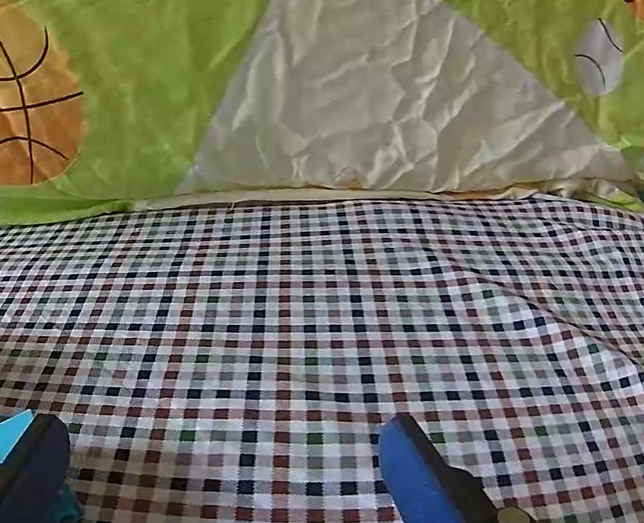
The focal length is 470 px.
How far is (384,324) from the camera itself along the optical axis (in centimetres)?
25.4

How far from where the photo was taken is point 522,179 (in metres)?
0.372

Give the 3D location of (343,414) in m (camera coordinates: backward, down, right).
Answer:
(-0.200, 0.067, 0.011)

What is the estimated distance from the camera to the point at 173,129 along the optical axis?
0.987ft

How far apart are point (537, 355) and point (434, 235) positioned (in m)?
0.121

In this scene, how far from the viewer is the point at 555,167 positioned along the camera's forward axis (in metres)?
0.369

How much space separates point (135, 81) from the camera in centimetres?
27.6

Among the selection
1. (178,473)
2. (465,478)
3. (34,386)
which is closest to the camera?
(465,478)

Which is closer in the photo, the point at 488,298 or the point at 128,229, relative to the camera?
the point at 488,298

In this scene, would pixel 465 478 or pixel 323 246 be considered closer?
pixel 465 478

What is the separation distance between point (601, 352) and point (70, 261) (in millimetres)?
346

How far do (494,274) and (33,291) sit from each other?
0.302 meters

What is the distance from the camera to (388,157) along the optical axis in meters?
0.346

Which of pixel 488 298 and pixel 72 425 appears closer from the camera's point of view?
pixel 72 425

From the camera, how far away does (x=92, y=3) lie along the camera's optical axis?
239 mm

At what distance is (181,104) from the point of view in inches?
11.51

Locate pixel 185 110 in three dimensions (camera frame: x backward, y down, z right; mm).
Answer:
(-295, -103, -88)

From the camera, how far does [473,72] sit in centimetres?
31.8

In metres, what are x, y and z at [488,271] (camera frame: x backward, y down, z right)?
(-0.293, 0.005, 0.110)

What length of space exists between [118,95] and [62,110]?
41 mm

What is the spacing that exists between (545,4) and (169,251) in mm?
345

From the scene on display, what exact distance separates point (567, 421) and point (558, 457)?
0.023 m

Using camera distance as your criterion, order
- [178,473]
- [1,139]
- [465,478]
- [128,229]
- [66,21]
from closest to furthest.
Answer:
[465,478] < [178,473] < [66,21] < [1,139] < [128,229]
